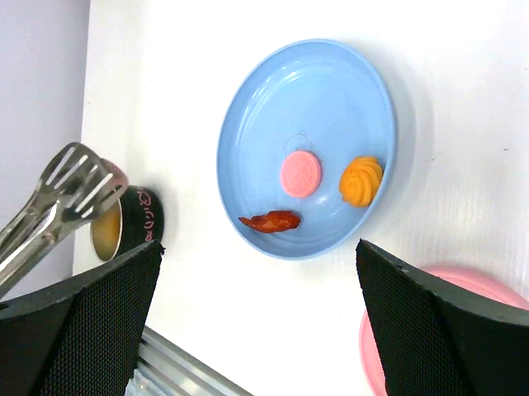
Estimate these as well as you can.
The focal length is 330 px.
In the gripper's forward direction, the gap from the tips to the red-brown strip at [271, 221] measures 104 mm.
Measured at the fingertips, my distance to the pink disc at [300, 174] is 166 mm.
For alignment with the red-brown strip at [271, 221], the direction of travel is right.
